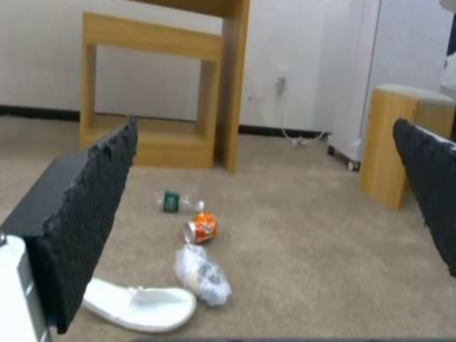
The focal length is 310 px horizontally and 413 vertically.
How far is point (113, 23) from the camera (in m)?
1.301
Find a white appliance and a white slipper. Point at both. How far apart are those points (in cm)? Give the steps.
White appliance: at (397, 29), depth ≈ 175.7 cm
White slipper: at (151, 310), depth ≈ 67.4 cm
Gap in the image plane ≈ 128.9 cm
Depth gap = 175.7 − 67.4 = 108.3 cm
Total distance = √(gap in the image plane² + depth gap²) = √(128.9² + 108.3²) = 168.4 cm
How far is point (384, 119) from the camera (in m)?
1.493
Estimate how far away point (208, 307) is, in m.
0.747
